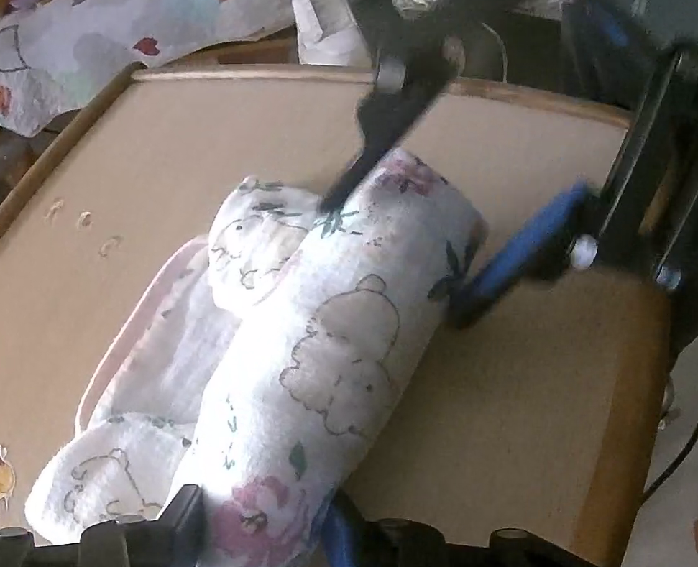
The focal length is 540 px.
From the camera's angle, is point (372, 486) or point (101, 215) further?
point (101, 215)

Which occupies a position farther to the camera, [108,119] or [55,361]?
[108,119]

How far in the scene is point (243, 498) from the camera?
0.128 m

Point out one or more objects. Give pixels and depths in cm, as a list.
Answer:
- rolled white cloth [319, 363]: 14.5 cm
- tabletop [492, 405]: 18.5 cm
- patterned quilt [105, 18]: 77.4 cm

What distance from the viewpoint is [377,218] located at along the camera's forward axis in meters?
0.167

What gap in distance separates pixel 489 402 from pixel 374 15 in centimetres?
13.5

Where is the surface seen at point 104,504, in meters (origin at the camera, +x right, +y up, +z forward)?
(-0.082, -0.073, 0.157)

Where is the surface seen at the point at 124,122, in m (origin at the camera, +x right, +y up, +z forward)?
(-0.158, 0.122, 0.358)

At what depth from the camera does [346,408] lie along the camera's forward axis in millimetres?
144

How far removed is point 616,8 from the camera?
12.8 cm

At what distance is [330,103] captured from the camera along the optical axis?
315 mm

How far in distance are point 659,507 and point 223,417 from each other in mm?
619

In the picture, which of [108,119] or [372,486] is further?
[108,119]

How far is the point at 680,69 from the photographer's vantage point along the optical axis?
125 millimetres

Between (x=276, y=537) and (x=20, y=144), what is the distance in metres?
1.220

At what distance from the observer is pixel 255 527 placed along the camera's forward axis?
12.5cm

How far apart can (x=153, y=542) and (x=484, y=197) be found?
20.5 cm

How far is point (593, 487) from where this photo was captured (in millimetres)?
160
